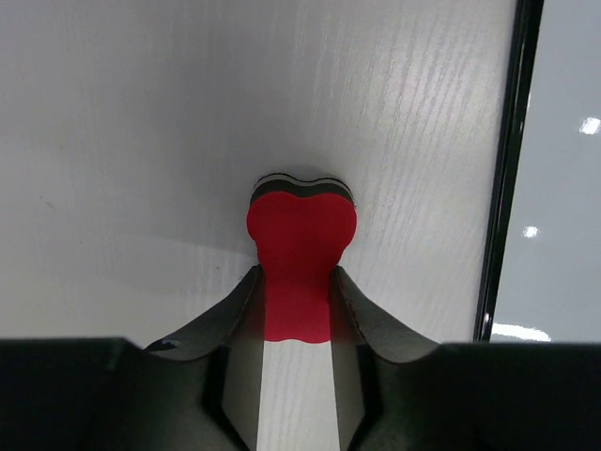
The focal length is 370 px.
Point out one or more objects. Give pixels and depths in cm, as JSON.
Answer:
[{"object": "red eraser", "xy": [300, 225], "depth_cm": 13.2}]

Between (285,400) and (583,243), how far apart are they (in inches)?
6.56

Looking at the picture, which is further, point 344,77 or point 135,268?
point 135,268

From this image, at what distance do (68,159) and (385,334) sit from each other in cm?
13.1

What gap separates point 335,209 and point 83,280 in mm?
122

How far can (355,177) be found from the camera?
0.138 m

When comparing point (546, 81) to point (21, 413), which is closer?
point (21, 413)

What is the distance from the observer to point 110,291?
6.70 inches

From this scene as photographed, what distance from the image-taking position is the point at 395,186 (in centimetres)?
14.0

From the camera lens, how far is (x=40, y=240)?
156mm

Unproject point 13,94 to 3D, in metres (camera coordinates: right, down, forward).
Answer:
(-0.100, -0.047, 0.126)

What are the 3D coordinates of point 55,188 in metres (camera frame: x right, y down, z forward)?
(-0.097, -0.017, 0.144)

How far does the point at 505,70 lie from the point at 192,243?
131 millimetres

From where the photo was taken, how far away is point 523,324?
17.5 cm

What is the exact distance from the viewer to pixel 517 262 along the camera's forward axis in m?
0.157

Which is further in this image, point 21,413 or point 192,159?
point 192,159

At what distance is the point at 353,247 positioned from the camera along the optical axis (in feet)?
0.507

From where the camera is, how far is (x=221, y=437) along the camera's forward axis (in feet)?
0.229
